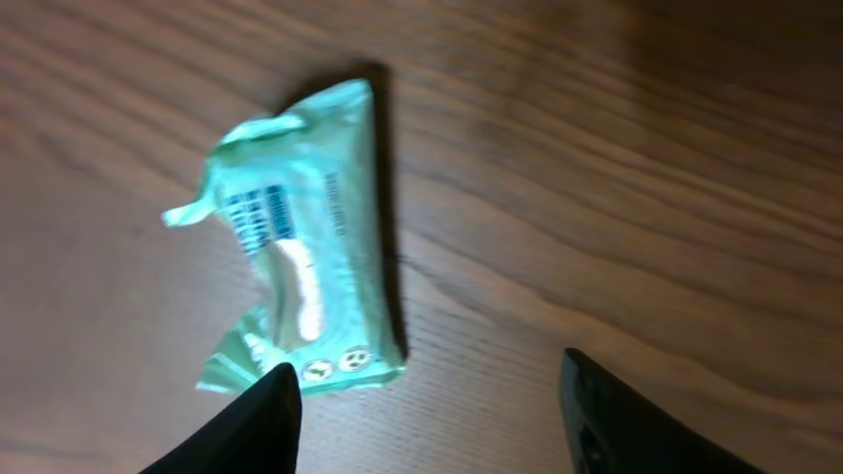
(1) How far apart sideways are the gripper tips and the pale green crinkled plastic packet located at (287,179), and in what direction? No need to be exact.
Solution: Left by 0.04 m
(2) How far ahead along the tool axis is the pale green crinkled plastic packet located at (287,179) from the TCP? No need to be exact.
Solution: 0.06 m
